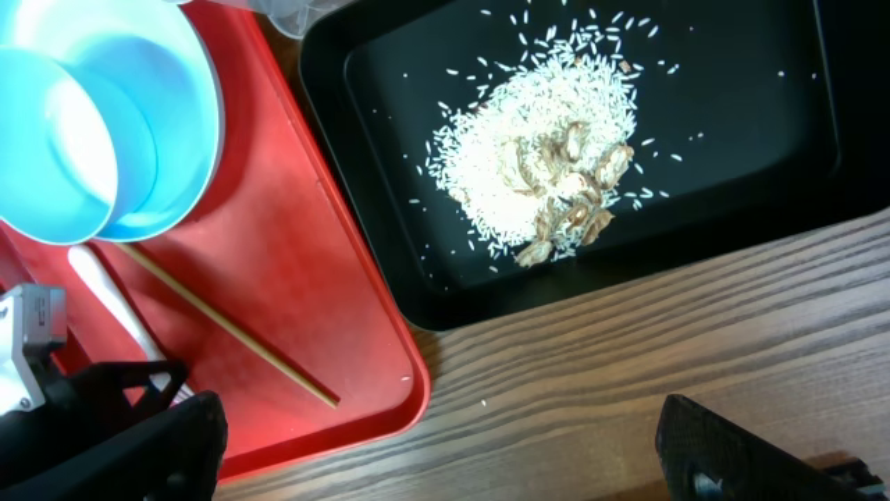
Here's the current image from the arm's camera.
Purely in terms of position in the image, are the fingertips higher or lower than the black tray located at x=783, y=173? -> lower
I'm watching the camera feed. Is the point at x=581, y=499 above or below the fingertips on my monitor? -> below
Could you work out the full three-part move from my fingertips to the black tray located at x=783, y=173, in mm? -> right: 191 mm, up: 6 mm and forward: 175 mm
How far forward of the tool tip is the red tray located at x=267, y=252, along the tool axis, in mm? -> about 220 mm
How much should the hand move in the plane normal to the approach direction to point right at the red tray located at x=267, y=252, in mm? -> left: 125 mm and down: 65 mm
